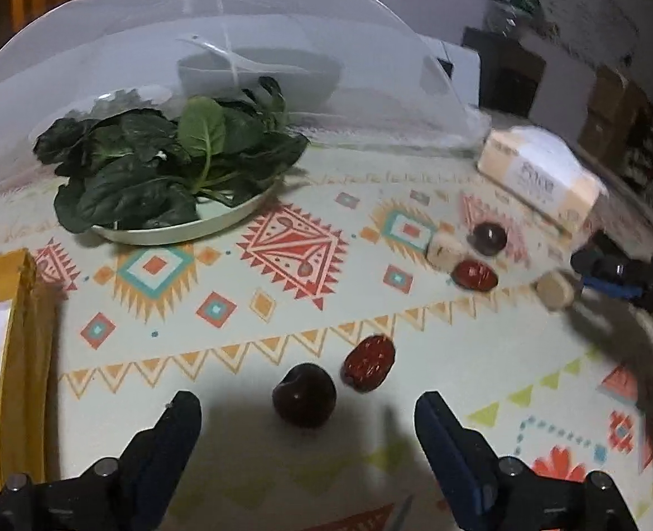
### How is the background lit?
Rather dimly

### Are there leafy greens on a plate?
Yes, there are

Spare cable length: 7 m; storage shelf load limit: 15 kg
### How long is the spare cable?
7 m

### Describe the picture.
Black gripper fingers reach over a patterned tablecloth holding dark round fruits, wrinkled red dates, a plate of leafy greens and a tissue pack.

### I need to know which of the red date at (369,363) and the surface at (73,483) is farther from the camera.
The red date at (369,363)

